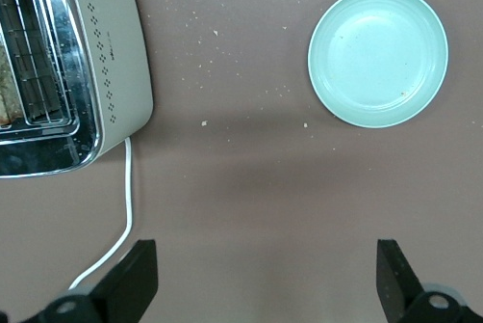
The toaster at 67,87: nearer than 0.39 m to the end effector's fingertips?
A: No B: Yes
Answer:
B
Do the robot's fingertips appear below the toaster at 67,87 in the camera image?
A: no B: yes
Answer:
B
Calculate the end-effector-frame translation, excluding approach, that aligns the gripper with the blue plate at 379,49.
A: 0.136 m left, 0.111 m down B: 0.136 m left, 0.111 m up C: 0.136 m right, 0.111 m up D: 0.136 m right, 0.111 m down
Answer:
C
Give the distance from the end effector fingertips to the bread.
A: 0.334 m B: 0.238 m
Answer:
A
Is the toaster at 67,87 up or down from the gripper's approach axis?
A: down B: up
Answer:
B
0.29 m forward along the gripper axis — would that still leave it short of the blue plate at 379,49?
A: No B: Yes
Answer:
B
